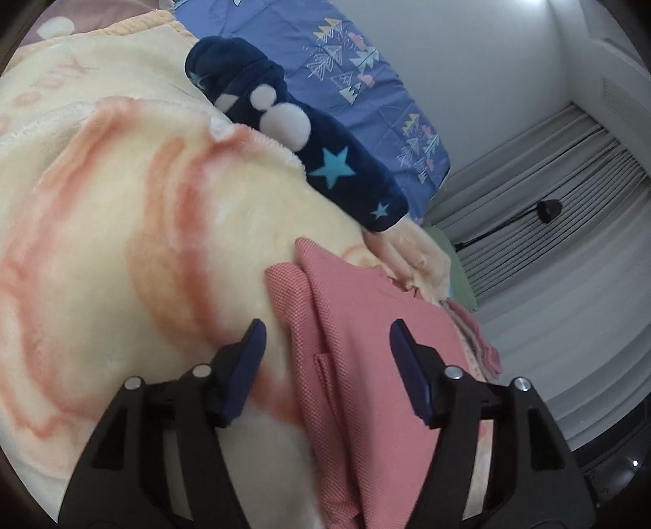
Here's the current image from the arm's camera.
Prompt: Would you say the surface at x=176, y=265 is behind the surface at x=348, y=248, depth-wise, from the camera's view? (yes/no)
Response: no

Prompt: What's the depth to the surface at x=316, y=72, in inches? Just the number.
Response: 27.8

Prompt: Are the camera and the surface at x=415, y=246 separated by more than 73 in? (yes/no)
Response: no

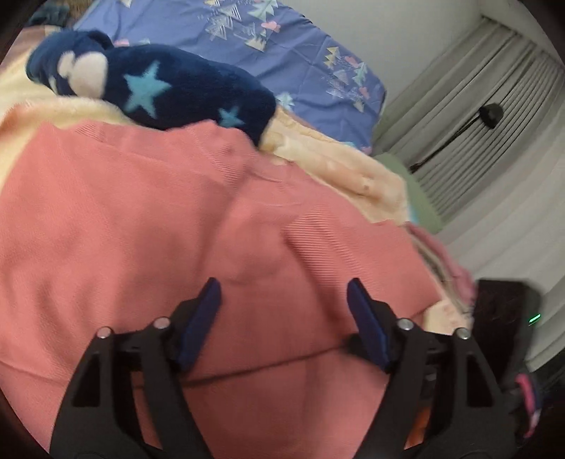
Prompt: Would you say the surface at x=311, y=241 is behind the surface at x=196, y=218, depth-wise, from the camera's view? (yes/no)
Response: yes

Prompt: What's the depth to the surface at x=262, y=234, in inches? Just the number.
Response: 6.4

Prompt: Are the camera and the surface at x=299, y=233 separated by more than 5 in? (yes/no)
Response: yes

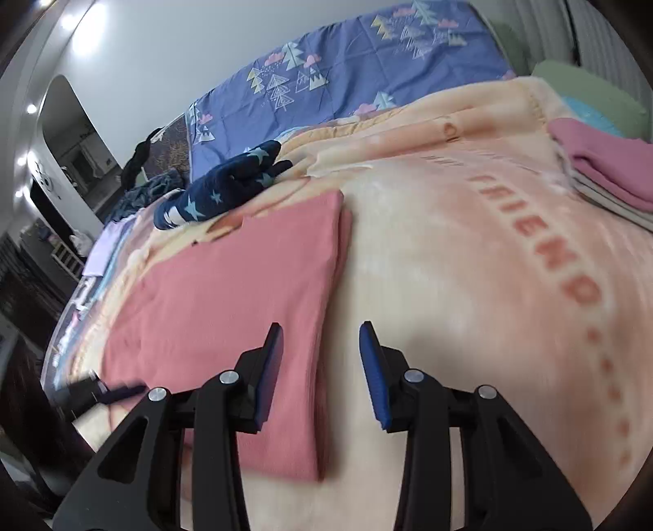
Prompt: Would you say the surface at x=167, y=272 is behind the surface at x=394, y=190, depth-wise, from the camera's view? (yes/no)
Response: yes

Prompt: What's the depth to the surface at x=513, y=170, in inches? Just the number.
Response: 7.8

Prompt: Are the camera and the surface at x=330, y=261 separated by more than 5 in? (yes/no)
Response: yes

